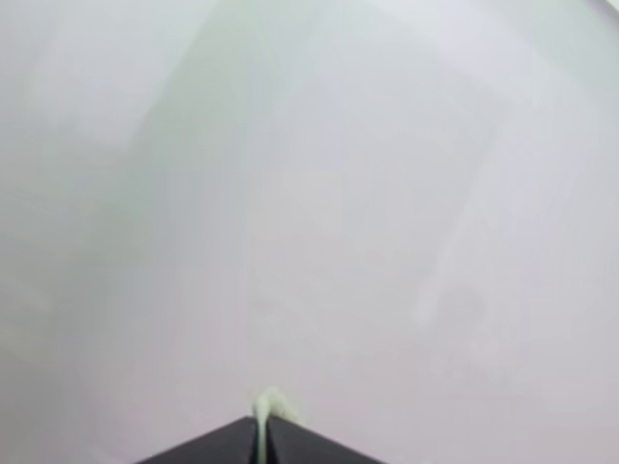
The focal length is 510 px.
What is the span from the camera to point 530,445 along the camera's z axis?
0.671 meters

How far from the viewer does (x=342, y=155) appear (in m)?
0.624

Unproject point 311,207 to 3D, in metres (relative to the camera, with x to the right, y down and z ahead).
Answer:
(0.003, -0.030, 0.618)

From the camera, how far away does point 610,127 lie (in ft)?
2.278

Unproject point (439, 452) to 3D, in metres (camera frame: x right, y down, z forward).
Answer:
(0.186, 0.298, 0.647)

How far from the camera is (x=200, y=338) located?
1.955 feet

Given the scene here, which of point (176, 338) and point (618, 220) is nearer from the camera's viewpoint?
point (176, 338)

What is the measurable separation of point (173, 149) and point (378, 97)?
0.261m

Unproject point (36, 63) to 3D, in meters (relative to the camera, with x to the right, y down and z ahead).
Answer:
(-0.337, -0.226, 0.563)

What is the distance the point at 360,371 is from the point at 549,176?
14.99 inches

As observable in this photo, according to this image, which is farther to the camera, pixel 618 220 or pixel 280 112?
pixel 618 220

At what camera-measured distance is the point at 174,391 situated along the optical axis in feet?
1.936

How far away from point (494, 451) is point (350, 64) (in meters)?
0.566

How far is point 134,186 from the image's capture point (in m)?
0.584

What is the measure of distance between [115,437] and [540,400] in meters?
0.598

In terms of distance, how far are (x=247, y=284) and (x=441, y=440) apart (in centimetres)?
34.1

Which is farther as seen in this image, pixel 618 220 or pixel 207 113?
pixel 618 220

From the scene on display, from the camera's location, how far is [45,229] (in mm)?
565

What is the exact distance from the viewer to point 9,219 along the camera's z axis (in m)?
0.557

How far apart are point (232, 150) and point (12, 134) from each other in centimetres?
28.1

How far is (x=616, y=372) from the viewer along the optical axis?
0.698 m
